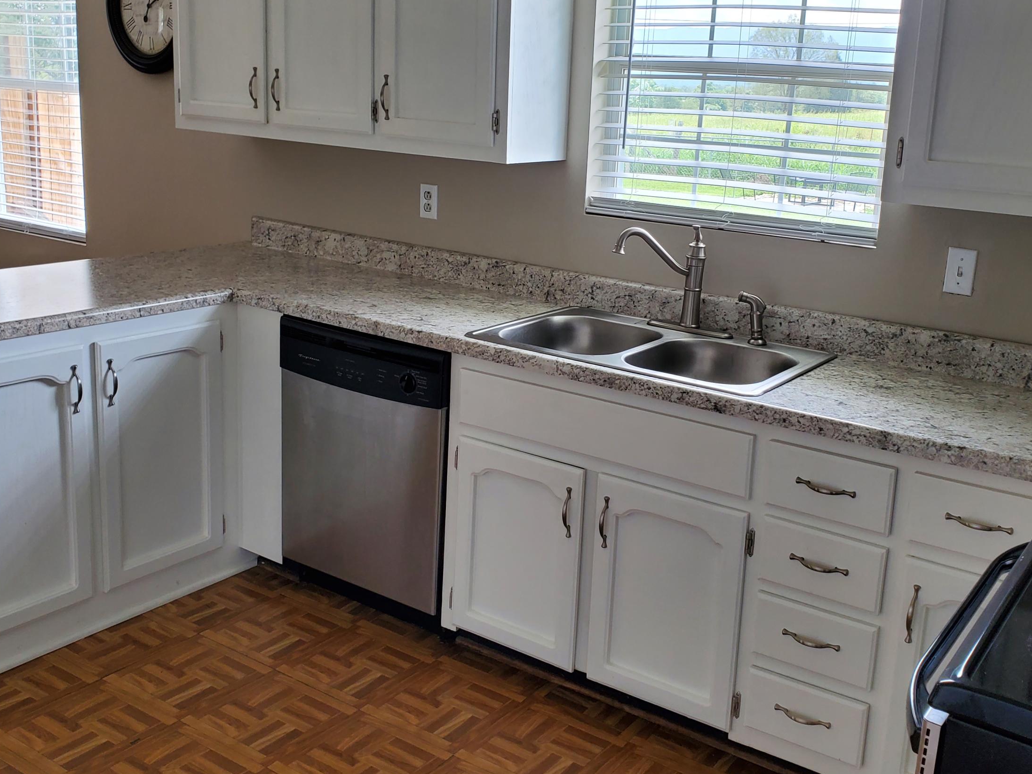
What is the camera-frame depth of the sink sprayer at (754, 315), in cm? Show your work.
Edges: (749, 293), (761, 346)
True size across the view ≈ 14.5 cm
Size in the image = √((761 - 749)² + (346 - 293)²) = 54 px
Focal length ≈ 1060 px
Distance = focal length · true size / size in the image = 1060 · 14.5 / 54 = 284.6 cm
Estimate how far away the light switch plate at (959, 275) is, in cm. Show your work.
Edges: (963, 248), (956, 294)
True size across the view ≈ 11.6 cm
Size in the image = √((963 - 956)² + (294 - 248)²) = 47 px
Distance = focal length · true size / size in the image = 1060 · 11.6 / 47 = 261.6 cm
